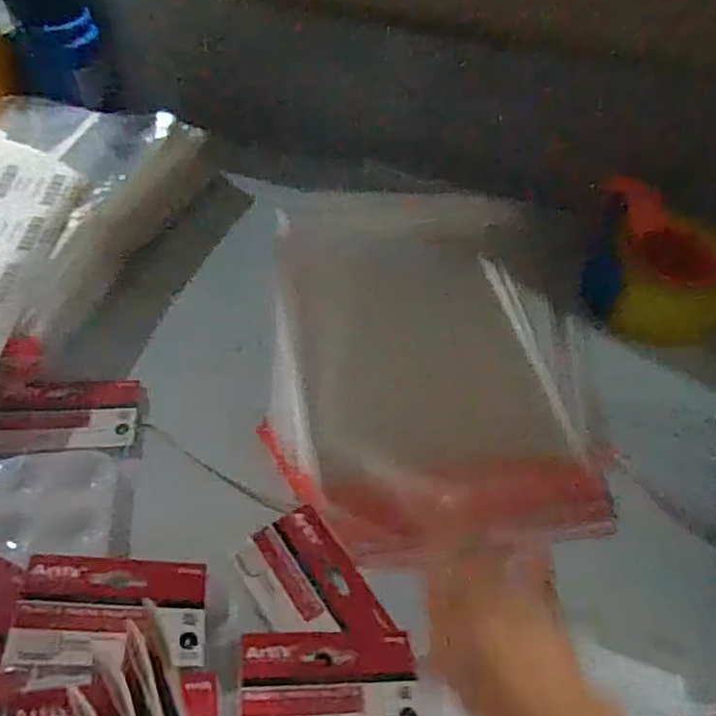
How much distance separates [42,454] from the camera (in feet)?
1.530

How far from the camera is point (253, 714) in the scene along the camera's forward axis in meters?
0.345

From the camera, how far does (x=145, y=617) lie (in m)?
0.369

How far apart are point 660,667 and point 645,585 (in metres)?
0.051

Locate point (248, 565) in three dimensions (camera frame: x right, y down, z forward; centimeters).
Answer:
(-6.9, 13.2, 41.4)

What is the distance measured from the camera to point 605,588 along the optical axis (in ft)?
1.413

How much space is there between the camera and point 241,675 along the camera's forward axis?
14.04 inches

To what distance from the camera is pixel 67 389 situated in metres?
0.497

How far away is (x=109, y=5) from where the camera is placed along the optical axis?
686 mm

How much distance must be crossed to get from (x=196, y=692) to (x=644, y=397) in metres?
0.390

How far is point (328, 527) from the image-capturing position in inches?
17.29

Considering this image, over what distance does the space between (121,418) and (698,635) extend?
423mm

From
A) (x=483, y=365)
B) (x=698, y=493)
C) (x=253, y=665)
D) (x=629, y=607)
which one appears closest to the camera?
(x=253, y=665)

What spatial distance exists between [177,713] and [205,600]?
2.68 inches

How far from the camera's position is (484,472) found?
0.483 meters

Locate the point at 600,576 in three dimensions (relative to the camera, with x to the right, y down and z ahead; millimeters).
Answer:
(160, 145, 434)

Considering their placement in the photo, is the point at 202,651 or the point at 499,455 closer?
the point at 202,651

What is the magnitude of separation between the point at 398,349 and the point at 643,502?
0.221 meters

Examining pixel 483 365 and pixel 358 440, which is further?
pixel 483 365

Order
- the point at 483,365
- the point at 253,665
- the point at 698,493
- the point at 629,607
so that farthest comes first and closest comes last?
the point at 483,365 → the point at 698,493 → the point at 629,607 → the point at 253,665

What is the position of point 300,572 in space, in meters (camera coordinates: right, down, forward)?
(-0.037, 0.137, 0.418)

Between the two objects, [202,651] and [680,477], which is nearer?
[202,651]

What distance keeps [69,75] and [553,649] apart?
2.331 ft
